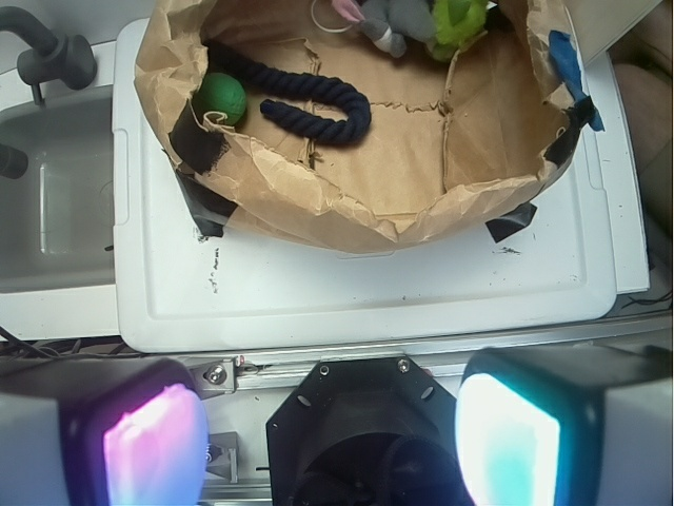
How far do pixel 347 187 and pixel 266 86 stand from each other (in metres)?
0.099

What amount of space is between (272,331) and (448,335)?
0.132 meters

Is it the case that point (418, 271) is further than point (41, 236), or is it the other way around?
point (41, 236)

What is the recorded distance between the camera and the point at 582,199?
0.851 ft

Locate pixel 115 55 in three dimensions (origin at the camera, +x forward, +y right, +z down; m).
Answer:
(0.305, -0.191, -0.189)

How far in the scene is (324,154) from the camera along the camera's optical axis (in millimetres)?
264

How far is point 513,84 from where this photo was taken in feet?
0.819

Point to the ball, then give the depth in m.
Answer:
(221, 97), 0.250 m

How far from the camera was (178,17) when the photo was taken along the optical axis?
17.7cm

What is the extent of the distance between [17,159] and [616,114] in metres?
0.476

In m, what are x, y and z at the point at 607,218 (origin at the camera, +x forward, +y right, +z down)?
(0.257, 0.226, -0.031)

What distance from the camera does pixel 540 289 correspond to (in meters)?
0.256

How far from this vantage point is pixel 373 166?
0.858 ft

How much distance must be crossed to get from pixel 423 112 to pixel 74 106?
328 millimetres

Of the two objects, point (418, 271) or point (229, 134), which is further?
point (418, 271)

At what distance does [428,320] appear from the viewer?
25.7cm

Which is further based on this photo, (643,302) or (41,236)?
(41,236)

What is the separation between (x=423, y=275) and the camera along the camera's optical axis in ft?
0.852
